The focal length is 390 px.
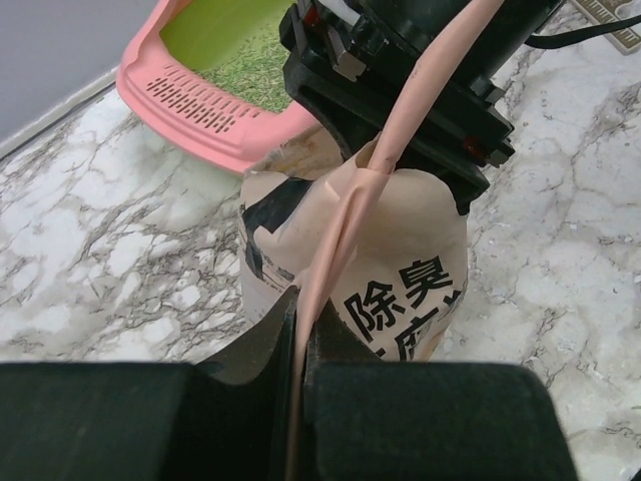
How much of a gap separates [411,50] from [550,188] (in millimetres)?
329

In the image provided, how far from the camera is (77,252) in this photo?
44.5cm

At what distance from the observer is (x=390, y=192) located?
0.15m

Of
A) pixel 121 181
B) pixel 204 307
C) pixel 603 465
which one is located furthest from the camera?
pixel 121 181

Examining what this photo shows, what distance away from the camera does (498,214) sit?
38.5 centimetres

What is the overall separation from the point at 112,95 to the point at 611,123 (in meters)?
0.62

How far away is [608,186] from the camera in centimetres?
37.9

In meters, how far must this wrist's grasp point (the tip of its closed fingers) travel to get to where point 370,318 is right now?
0.04

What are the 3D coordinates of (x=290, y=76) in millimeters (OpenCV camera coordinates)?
(-11, -57, 132)

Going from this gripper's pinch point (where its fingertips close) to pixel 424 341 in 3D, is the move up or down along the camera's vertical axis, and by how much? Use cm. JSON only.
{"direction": "down", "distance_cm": 2.8}

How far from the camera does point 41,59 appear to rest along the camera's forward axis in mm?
514

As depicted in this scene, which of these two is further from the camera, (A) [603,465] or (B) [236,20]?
(B) [236,20]

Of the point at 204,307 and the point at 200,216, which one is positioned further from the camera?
the point at 200,216

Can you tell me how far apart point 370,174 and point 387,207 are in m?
0.04

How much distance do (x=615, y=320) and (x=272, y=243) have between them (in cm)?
32.2

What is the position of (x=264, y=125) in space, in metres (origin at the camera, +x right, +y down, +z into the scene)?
(-0.052, -0.106, 0.347)

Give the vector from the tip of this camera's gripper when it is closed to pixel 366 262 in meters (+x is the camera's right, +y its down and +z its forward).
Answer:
(0.025, -0.012, 0.016)

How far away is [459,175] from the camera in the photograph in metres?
0.17

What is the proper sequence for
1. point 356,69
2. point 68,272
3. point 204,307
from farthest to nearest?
point 68,272, point 204,307, point 356,69

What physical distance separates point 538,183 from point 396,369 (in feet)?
1.38

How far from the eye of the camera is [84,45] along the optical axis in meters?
0.53

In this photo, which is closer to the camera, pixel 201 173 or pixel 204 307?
pixel 204 307

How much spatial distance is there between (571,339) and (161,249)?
408 mm

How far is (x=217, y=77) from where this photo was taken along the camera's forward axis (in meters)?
0.52

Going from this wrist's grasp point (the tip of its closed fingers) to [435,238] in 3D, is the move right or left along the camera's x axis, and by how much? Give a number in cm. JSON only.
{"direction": "right", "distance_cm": 5.5}

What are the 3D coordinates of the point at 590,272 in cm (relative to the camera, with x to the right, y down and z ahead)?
(23.9, 2.4, 34.9)

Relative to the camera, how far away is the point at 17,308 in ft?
1.40
